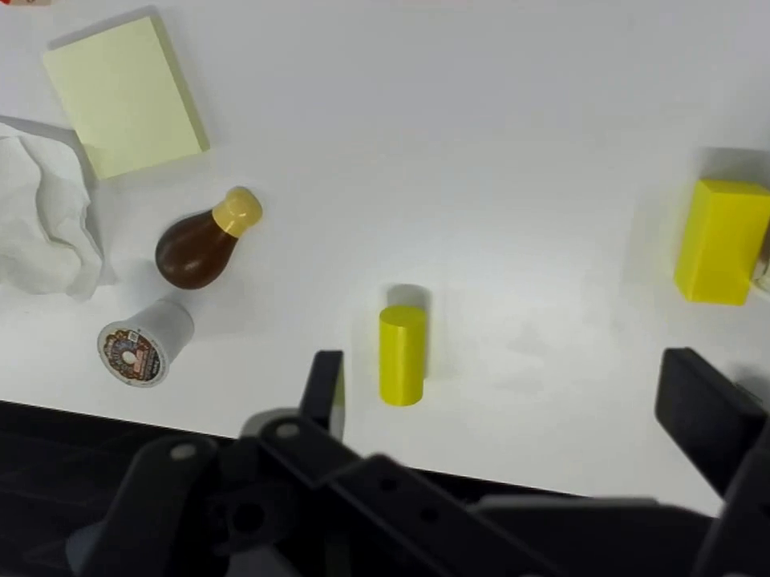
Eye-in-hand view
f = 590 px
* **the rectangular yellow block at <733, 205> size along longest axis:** 6.3 cm.
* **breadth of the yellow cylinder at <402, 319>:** 2.8 cm.
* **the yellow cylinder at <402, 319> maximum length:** 6.6 cm.
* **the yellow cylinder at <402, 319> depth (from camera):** 35.7 cm.
